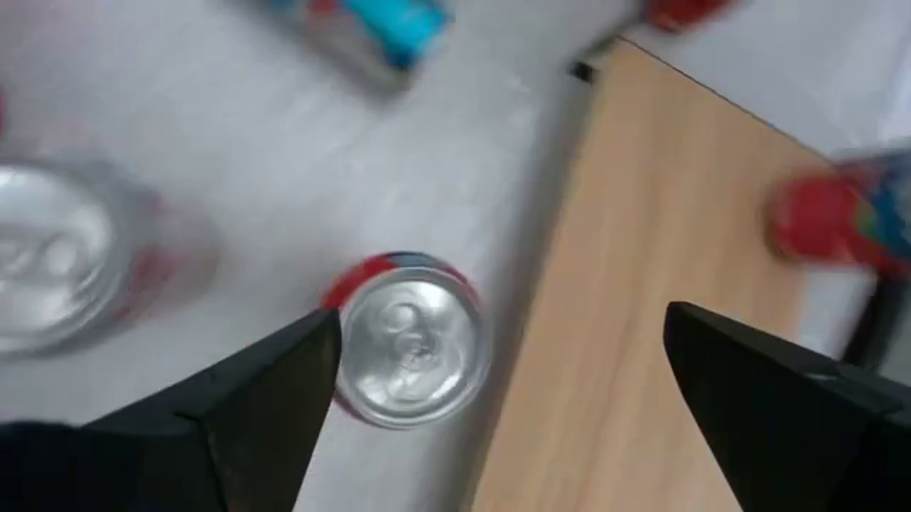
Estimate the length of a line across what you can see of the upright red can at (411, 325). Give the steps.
Real size ≈ 6.1 cm
Edge pixels: (406, 252), (418, 425)
Apparent size = √((418 − 406)² + (425 − 252)²) = 173 px
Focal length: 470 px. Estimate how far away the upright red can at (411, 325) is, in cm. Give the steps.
Depth = focal length × real size / apparent size = 470 × 6.1 / 173 = 16.6 cm
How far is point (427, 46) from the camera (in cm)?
24.1
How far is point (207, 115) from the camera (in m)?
0.249
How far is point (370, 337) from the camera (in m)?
0.154
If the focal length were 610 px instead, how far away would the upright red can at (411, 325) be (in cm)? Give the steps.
Depth = focal length × real size / apparent size = 610 × 6.1 / 173 = 21.5 cm
